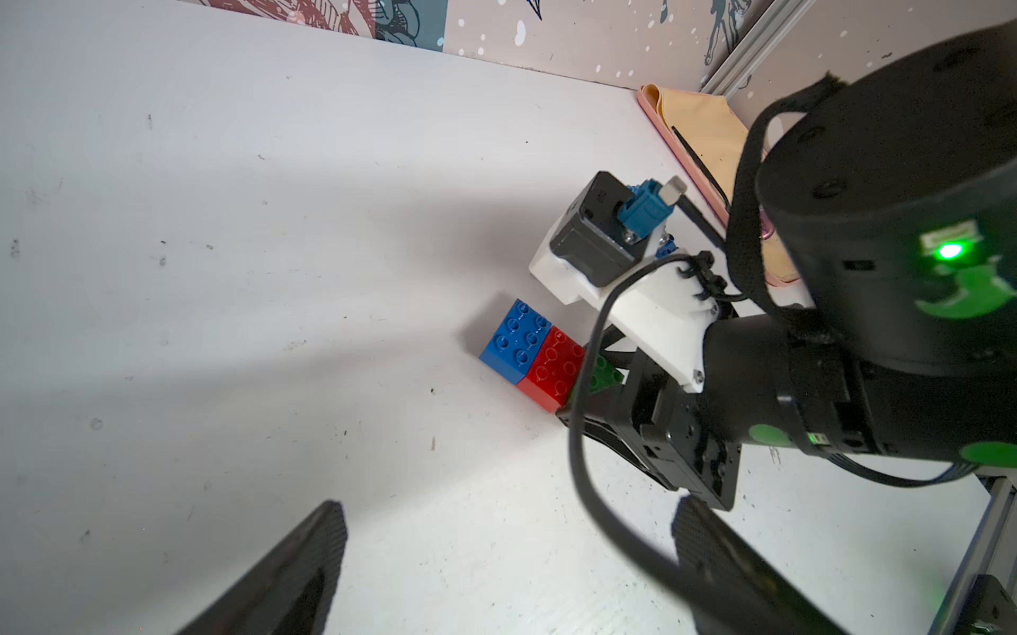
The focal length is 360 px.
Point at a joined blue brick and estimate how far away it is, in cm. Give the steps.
Position in the image: (514, 347)
Opposite edges: (498, 372), (536, 312)
Span in the image = √((536 - 498)² + (372 - 312)²) = 71 px
Actual span ≈ 5.2 cm
Distance from the camera = focal length · actual span / span in the image = 360 · 5.2 / 71 = 26.4 cm
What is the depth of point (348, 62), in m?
0.373
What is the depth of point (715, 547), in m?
0.077
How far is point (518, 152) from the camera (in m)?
0.413
